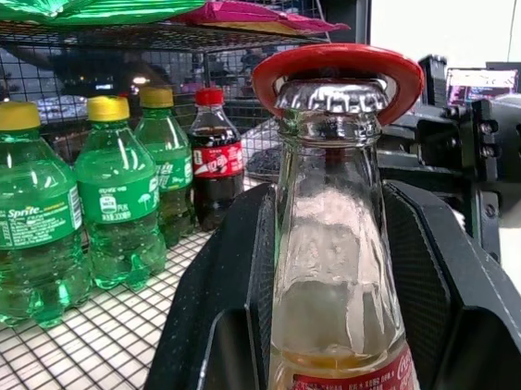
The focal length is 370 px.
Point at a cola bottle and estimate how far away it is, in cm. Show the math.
Pixel: (217, 150)
Endpoints: (193, 160), (242, 156)
Span in pixels = √((242 − 193)² + (160 − 156)²) = 49 px
Actual span ≈ 5.7 cm
Depth = focal length × actual span ÷ span in pixels = 370 × 5.7 ÷ 49 = 43.0 cm
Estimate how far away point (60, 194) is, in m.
0.275
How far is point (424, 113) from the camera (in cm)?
16.1
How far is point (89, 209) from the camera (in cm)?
30.5
